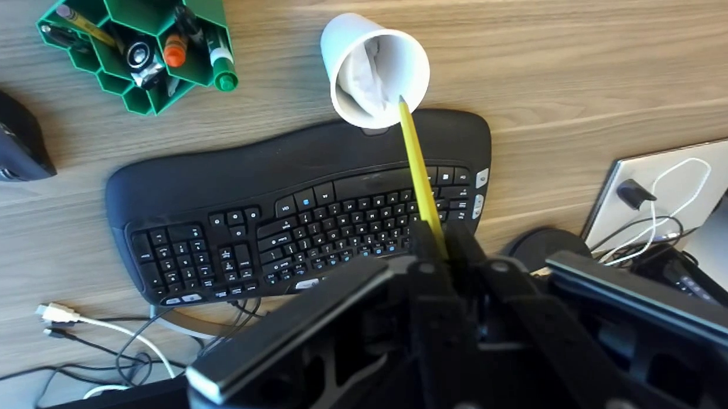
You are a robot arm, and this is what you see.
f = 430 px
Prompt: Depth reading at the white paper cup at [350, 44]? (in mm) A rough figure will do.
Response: Around 341 millimeters

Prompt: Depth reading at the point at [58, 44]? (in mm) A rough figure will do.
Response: Around 345 millimeters

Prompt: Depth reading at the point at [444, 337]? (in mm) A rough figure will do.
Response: Around 91 millimeters

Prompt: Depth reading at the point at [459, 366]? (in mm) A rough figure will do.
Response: Around 81 millimeters

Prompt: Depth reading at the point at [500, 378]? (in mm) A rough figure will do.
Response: Around 84 millimeters

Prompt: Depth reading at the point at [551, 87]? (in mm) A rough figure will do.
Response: Around 559 millimeters

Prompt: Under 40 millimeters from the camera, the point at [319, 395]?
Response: No

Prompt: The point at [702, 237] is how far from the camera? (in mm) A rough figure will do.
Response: Around 915 millimeters

